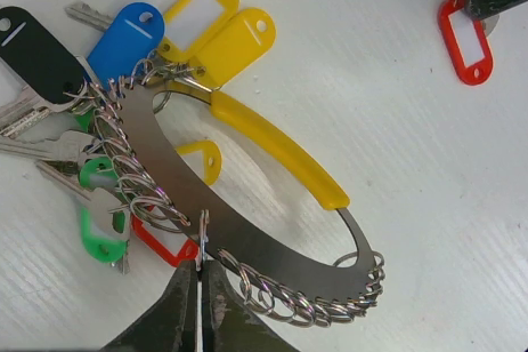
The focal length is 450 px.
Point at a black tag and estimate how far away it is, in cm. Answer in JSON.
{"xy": [18, 38], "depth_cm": 18.5}
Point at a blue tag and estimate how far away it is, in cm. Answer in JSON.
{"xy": [135, 32], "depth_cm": 19.2}
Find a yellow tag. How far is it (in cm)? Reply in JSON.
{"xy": [201, 13], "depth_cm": 20.7}
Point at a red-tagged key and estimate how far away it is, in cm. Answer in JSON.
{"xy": [464, 36], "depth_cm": 24.0}
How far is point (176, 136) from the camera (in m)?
0.208
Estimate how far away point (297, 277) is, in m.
0.164
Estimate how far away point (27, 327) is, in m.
0.198
